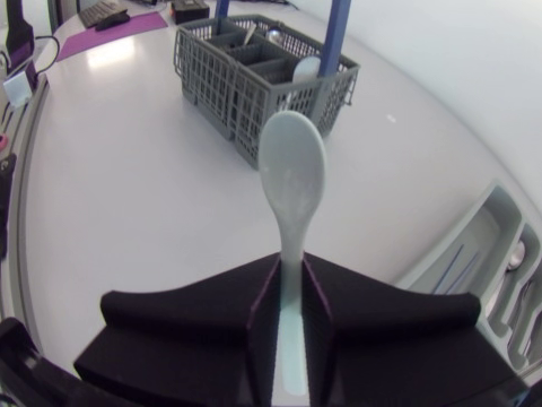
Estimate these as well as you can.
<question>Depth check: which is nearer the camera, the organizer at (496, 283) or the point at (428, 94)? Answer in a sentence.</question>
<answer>The organizer at (496, 283) is closer to the camera.</answer>
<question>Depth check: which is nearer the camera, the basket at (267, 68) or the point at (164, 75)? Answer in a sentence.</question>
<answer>The basket at (267, 68) is closer to the camera.</answer>
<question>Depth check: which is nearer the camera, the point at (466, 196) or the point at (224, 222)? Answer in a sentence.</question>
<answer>The point at (224, 222) is closer to the camera.</answer>
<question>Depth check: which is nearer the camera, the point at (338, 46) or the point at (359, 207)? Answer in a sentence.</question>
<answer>The point at (338, 46) is closer to the camera.</answer>
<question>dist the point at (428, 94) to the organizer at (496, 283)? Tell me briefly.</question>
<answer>Roughly 54.5cm.</answer>
